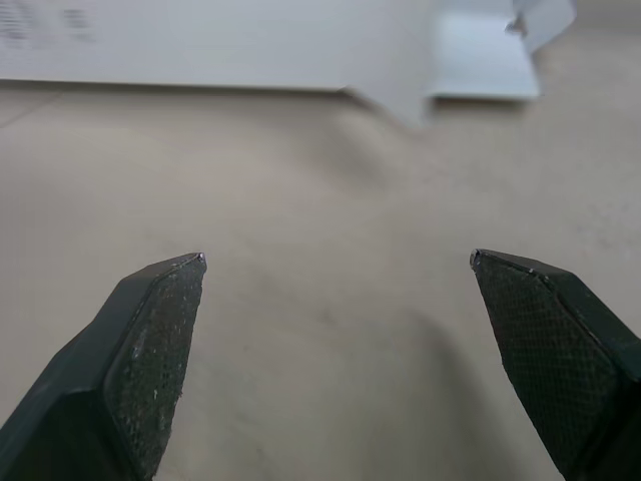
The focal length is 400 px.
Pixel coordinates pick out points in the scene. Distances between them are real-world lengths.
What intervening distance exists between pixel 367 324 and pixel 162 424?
2.54 inches

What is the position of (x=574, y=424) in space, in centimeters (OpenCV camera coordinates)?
(4.2, 3.1, 6.5)

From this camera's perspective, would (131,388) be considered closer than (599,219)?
Yes

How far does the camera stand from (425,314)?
11.8cm

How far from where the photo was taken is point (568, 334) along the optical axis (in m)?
0.066

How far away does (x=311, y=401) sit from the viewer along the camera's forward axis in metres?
0.105

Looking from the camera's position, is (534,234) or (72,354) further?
(534,234)

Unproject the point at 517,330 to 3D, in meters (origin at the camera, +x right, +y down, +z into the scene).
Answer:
(0.041, 0.019, 0.081)

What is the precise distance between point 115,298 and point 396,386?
7.3 centimetres

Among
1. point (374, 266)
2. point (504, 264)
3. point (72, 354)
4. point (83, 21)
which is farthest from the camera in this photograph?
point (83, 21)

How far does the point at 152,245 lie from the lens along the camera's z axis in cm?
14.6

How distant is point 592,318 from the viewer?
0.064 metres

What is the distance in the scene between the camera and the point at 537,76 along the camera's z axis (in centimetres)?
19.7

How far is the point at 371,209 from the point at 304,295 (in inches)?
1.71

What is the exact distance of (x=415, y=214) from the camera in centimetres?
14.6

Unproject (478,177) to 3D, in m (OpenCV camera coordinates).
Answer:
(0.062, -0.024, 0.156)

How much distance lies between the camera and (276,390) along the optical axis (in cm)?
10.7

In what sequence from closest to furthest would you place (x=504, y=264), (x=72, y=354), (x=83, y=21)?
(x=72, y=354) → (x=504, y=264) → (x=83, y=21)

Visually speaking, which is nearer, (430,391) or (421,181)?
(430,391)

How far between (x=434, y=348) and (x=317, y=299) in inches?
1.48

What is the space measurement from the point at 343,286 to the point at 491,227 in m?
0.057

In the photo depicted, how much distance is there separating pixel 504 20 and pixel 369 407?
9.27 inches

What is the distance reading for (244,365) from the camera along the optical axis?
111 mm
